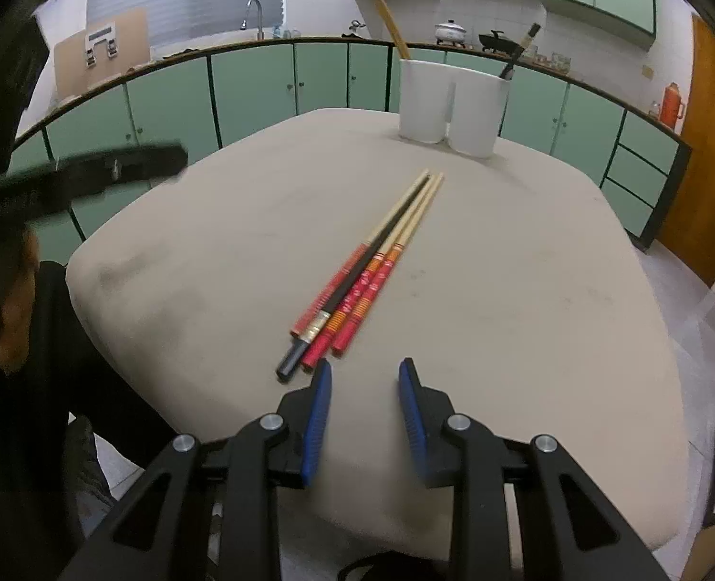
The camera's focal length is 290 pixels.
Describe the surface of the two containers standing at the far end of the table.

Plain white, no bold pattern

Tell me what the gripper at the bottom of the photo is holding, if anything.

Nothing

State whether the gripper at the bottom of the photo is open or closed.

The gripper is open.

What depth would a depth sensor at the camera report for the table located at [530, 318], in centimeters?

15.9cm

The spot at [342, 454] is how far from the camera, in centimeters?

10.8cm

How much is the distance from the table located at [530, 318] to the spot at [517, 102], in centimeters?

185.5cm

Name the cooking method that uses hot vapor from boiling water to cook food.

Steaming

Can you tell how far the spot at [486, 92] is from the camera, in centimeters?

28.5cm

